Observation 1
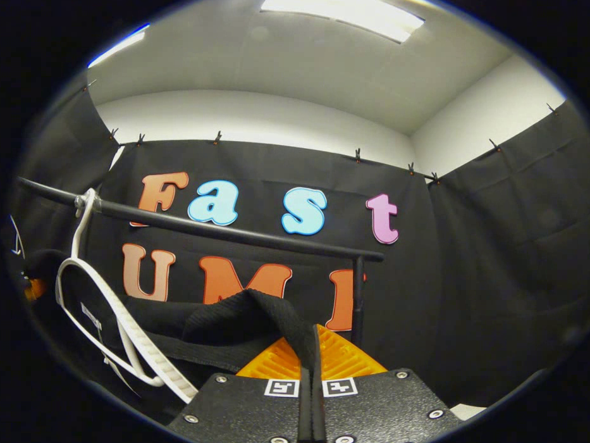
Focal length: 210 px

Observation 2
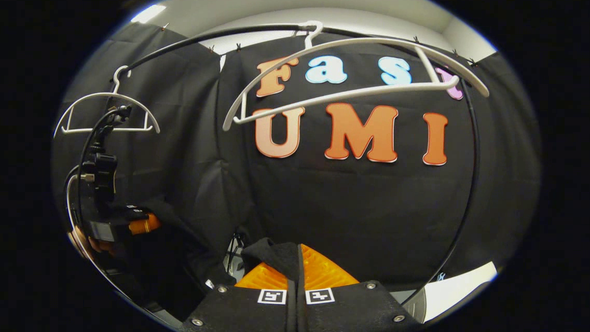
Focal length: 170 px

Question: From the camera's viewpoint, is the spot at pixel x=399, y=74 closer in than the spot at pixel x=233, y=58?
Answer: Yes

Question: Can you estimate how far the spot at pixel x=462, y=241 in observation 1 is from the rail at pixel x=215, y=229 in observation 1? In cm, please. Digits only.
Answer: 113

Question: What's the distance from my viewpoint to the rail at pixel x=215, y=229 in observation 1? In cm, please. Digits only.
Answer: 21

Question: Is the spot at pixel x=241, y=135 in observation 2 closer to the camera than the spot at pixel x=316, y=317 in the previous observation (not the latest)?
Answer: No

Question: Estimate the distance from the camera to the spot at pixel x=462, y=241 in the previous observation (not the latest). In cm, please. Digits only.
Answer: 79

